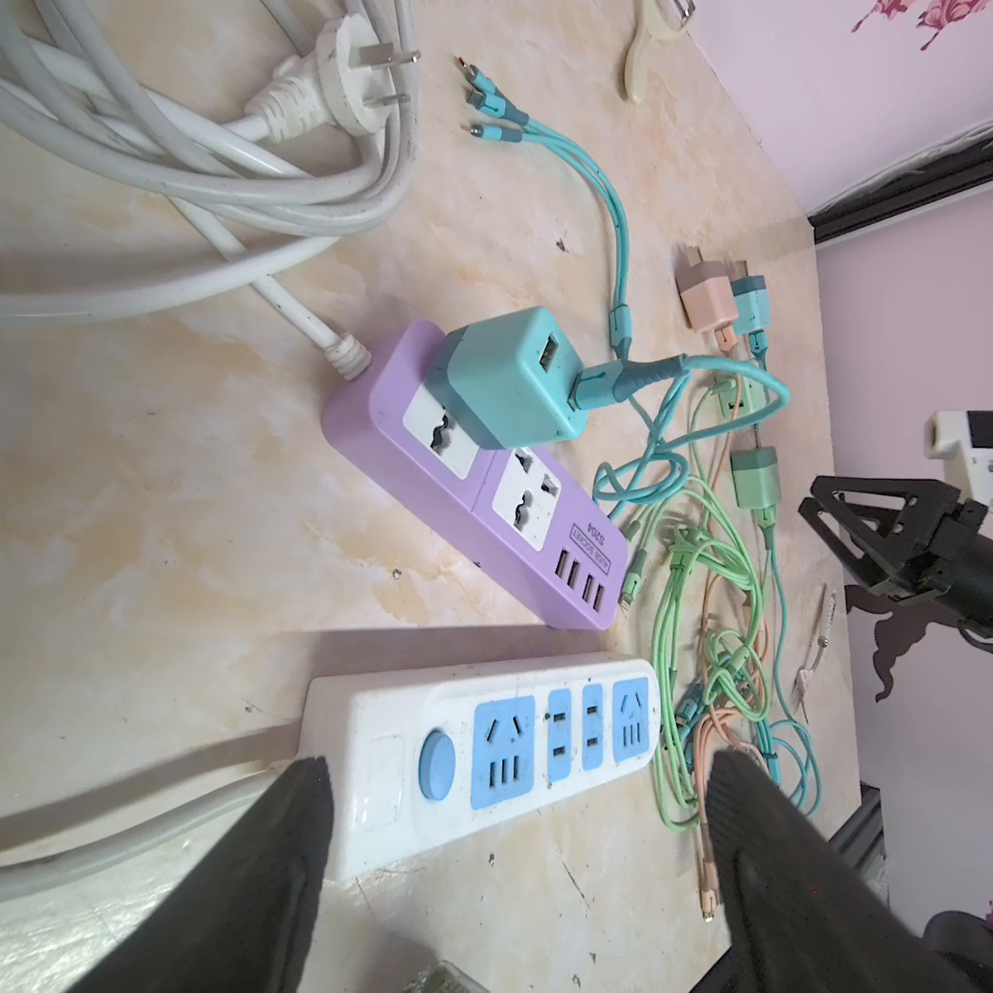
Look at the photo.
Prompt: A time-of-flight sensor at the camera times light round trips. Which gives the longer round trip: the teal charger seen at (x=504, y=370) or the plug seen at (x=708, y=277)? Format: JSON
Response: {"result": "the plug"}

Prompt: In photo terms, if a rope tied to the plug is pulled rightwards, does the plug move toward the centre or away from the centre? Format: JSON
Response: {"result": "away from the centre"}

Prompt: Does dragging the plug leftward take it away from the middle of the image? Format: JSON
Response: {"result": "no"}

Prompt: If the camera's near clipping plane were pushed steadily outward, which of the plug or the teal charger would get clipped first? Format: JSON
Response: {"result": "the teal charger"}

